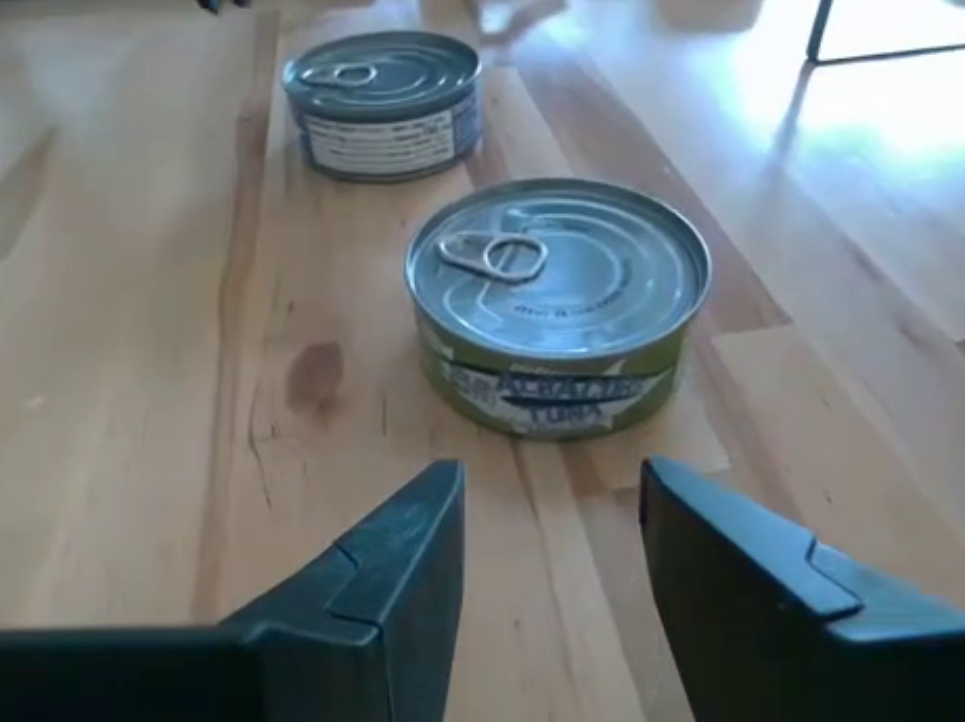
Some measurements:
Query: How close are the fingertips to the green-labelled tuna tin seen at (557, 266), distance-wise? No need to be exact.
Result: 10 cm away.
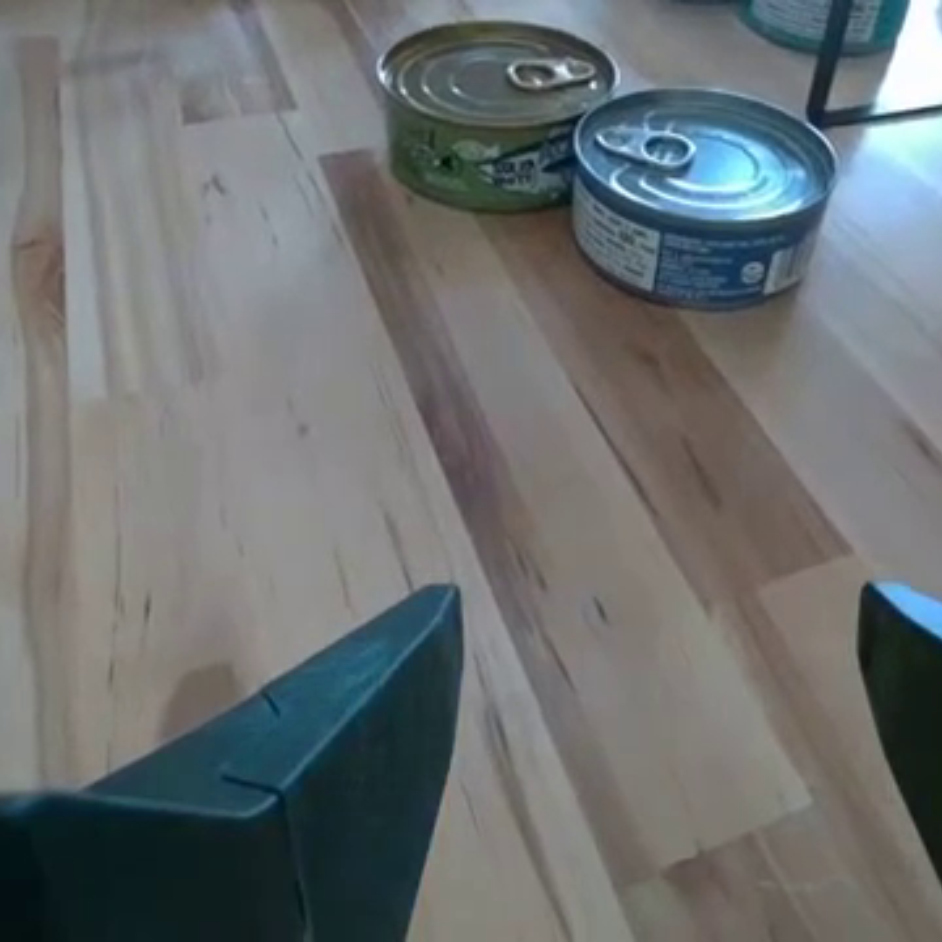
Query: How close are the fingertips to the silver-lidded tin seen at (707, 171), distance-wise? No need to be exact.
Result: 20 cm away.
